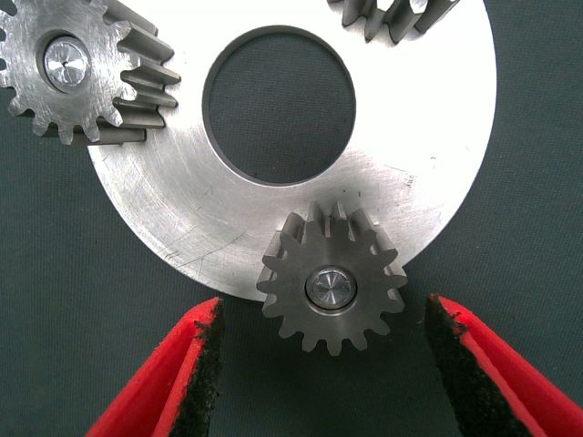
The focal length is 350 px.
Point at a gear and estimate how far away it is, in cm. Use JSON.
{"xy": [331, 277], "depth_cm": 10.1}
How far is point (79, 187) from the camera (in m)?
0.135
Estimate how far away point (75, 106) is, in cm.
9.5
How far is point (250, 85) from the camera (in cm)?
12.1
